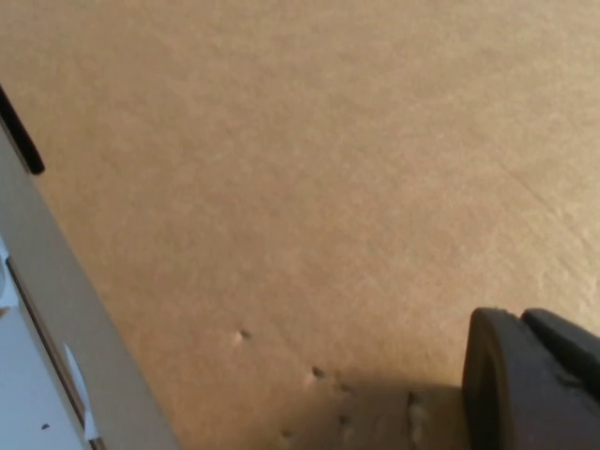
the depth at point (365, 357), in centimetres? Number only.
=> 12.5
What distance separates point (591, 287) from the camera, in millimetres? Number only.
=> 151
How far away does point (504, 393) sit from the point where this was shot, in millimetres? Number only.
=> 84
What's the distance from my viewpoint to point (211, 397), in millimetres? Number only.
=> 114
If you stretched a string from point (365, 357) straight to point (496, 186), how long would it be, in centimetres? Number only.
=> 7.3
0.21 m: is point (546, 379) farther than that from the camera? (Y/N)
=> N
